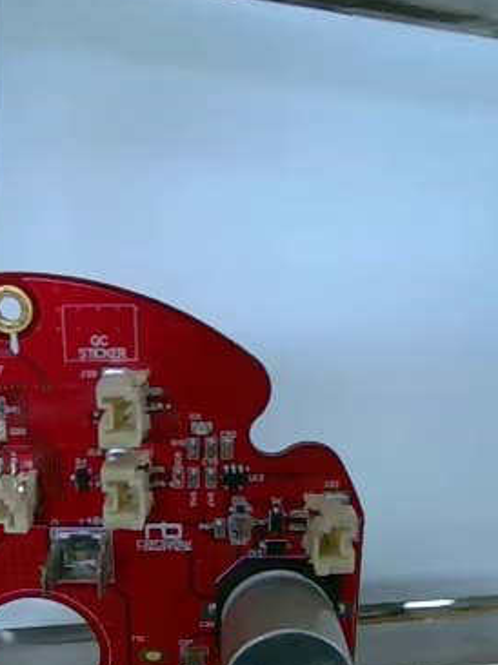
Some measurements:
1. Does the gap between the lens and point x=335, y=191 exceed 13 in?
No.
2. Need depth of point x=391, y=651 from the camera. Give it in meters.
Roughly 0.266 m from the viewpoint.
